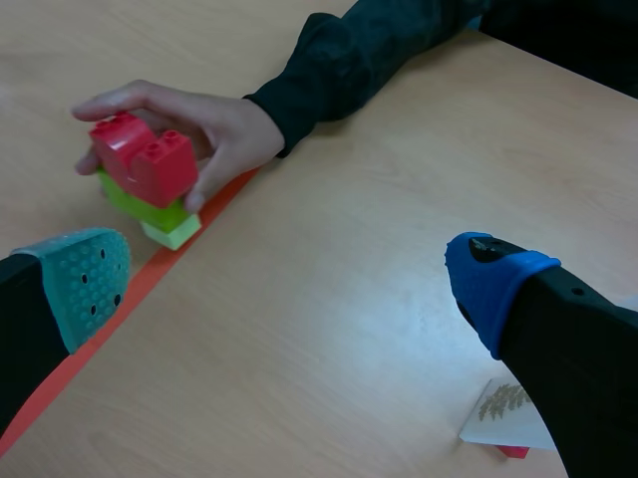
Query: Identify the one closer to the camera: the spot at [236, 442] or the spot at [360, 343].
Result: the spot at [236, 442]
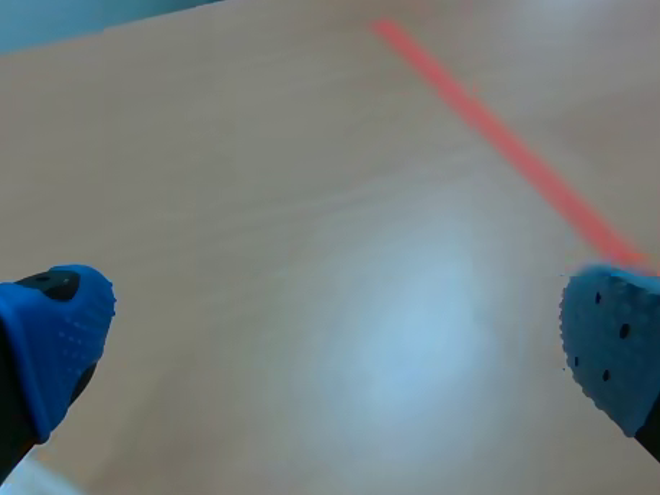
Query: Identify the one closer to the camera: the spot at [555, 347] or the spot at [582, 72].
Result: the spot at [555, 347]
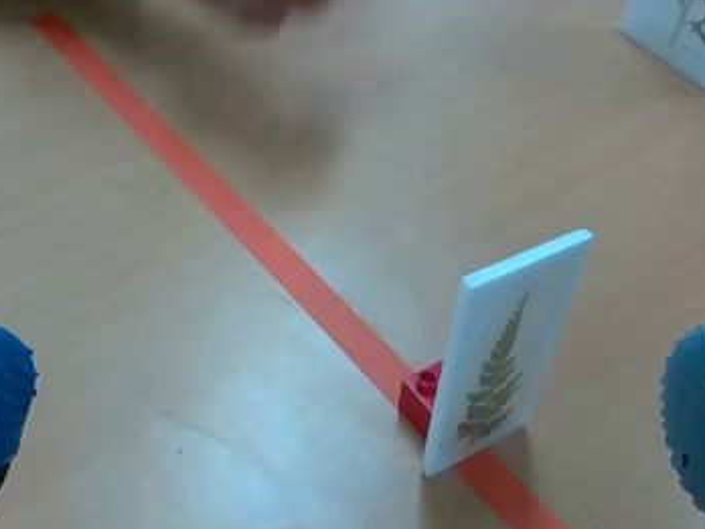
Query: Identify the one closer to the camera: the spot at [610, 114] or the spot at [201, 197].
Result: the spot at [201, 197]
